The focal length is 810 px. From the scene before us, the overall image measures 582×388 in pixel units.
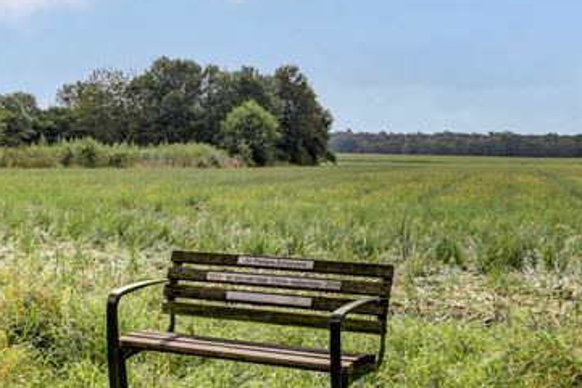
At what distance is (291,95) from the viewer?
76.4 metres

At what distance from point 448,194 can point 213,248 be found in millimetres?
9444

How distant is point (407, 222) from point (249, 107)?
53.1 meters

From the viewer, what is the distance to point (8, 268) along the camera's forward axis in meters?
8.65

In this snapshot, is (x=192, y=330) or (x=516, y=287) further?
(x=516, y=287)

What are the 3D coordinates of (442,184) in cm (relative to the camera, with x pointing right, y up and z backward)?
(425, 29, -2287)

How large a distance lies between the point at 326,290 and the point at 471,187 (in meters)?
16.5

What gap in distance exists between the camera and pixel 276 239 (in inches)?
424

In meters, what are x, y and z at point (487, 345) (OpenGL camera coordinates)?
(1.46, -1.12, -6.16)

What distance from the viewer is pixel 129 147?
150ft

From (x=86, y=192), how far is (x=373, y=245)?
9427 millimetres

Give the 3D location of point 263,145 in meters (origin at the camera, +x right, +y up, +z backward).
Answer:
(-2.14, 3.76, -62.17)

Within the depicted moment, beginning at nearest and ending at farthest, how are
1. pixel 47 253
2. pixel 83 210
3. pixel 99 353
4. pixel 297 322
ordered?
1. pixel 297 322
2. pixel 99 353
3. pixel 47 253
4. pixel 83 210

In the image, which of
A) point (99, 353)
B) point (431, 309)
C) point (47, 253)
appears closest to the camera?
point (99, 353)

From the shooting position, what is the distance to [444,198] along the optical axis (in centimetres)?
1690

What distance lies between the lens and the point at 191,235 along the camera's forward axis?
37.0 feet

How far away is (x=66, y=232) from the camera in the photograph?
465 inches

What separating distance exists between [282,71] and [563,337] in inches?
2814

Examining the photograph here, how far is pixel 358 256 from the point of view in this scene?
1018cm

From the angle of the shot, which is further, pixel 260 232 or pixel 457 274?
pixel 260 232

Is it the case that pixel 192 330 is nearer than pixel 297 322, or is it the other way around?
pixel 297 322

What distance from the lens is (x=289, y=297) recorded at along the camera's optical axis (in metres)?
5.33

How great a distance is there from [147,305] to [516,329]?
10.5ft
